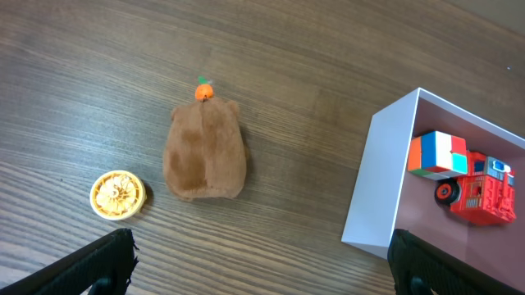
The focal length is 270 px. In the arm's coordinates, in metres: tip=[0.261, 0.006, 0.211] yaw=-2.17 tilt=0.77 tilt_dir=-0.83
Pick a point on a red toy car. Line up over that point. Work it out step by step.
Red toy car: pixel (477, 193)
Spot straight below the gripper: (219, 230)
Error right in the picture ~ 0.308 m
Error up in the picture ~ 0.046 m
Picture right, in the arm's axes = (cos(yaw), sin(yaw)) = (cos(-2.17), sin(-2.17)) = (-0.564, -0.826)
Picture up, in the arm's axes = (-sin(yaw), cos(yaw)) = (0.826, -0.564)
Move = error right * picture right + error up * picture up = 0.308 * (-0.564, -0.826) + 0.046 * (0.826, -0.564) = (-0.136, -0.280) m
Target = tip + move = (0.261, 0.006) + (-0.136, -0.280) = (0.125, -0.274) m
Length of the move = sqrt((-0.136)**2 + (-0.280)**2) = 0.311 m
Lined up already (within 0.02 m)? 0.311 >= 0.02, so no
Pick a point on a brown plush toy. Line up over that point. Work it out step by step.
Brown plush toy: pixel (205, 156)
Spot straight below the gripper: (219, 230)
Error right in the picture ~ -0.022 m
Error up in the picture ~ 0.068 m
Picture right, in the arm's axes = (cos(yaw), sin(yaw)) = (cos(-2.17), sin(-2.17)) = (-0.564, -0.826)
Picture up, in the arm's axes = (-sin(yaw), cos(yaw)) = (0.826, -0.564)
Move = error right * picture right + error up * picture up = -0.022 * (-0.564, -0.826) + 0.068 * (0.826, -0.564) = (0.069, -0.020) m
Target = tip + move = (0.261, 0.006) + (0.069, -0.020) = (0.330, -0.014) m
Length of the move = sqrt(0.069**2 + (-0.020)**2) = 0.072 m
Lined up already (within 0.02 m)? 0.072 >= 0.02, so no
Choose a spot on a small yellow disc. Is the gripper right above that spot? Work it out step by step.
Small yellow disc: pixel (117, 196)
Spot straight below the gripper: (219, 230)
Error right in the picture ~ -0.107 m
Error up in the picture ~ 0.033 m
Picture right, in the arm's axes = (cos(yaw), sin(yaw)) = (cos(-2.17), sin(-2.17)) = (-0.564, -0.826)
Picture up, in the arm's axes = (-sin(yaw), cos(yaw)) = (0.826, -0.564)
Move = error right * picture right + error up * picture up = -0.107 * (-0.564, -0.826) + 0.033 * (0.826, -0.564) = (0.088, 0.070) m
Target = tip + move = (0.261, 0.006) + (0.088, 0.070) = (0.349, 0.076) m
Length of the move = sqrt(0.088**2 + 0.070**2) = 0.112 m
Lined up (within 0.02 m)? 0.112 >= 0.02, so no
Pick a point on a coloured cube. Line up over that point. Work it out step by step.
Coloured cube: pixel (438, 148)
Spot straight below the gripper: (219, 230)
Error right in the picture ~ 0.268 m
Error up in the picture ~ 0.102 m
Picture right, in the arm's axes = (cos(yaw), sin(yaw)) = (cos(-2.17), sin(-2.17)) = (-0.564, -0.826)
Picture up, in the arm's axes = (-sin(yaw), cos(yaw)) = (0.826, -0.564)
Move = error right * picture right + error up * picture up = 0.268 * (-0.564, -0.826) + 0.102 * (0.826, -0.564) = (-0.067, -0.279) m
Target = tip + move = (0.261, 0.006) + (-0.067, -0.279) = (0.194, -0.273) m
Length of the move = sqrt((-0.067)**2 + (-0.279)**2) = 0.287 m
Lined up already (within 0.02 m)? 0.287 >= 0.02, so no
